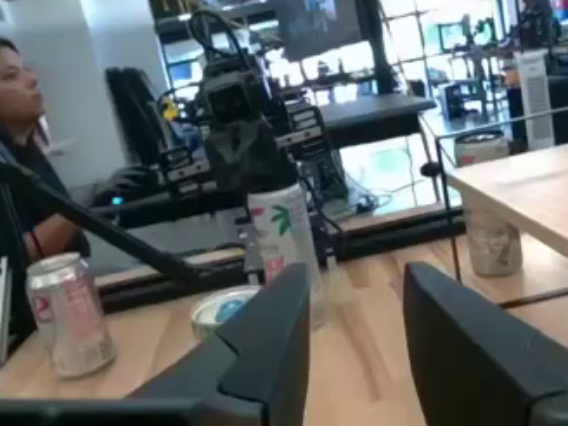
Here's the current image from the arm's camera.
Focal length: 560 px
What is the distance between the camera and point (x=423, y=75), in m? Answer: 4.842
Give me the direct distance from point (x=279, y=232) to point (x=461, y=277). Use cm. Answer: 23.0
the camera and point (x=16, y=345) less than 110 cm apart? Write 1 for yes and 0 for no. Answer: 1
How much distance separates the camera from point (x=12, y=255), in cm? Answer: 75.9
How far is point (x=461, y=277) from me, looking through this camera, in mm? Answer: 636
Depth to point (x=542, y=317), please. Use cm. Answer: 51.4
